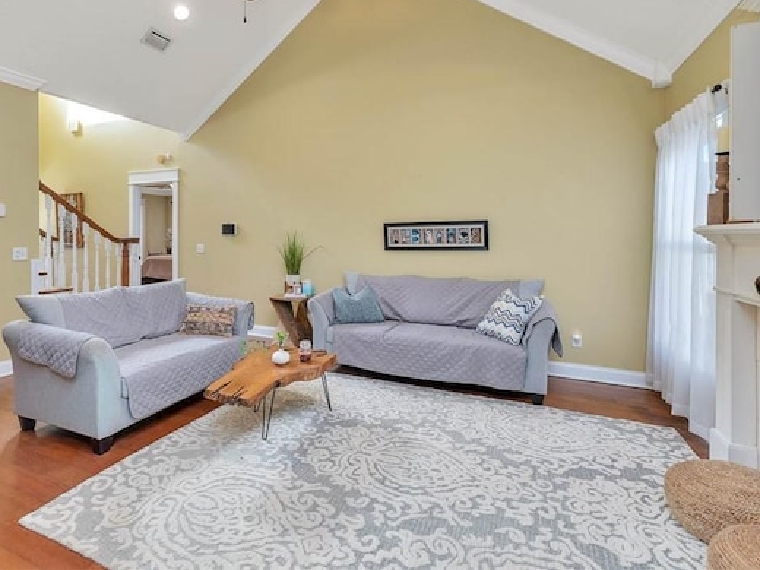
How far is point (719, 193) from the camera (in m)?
2.082
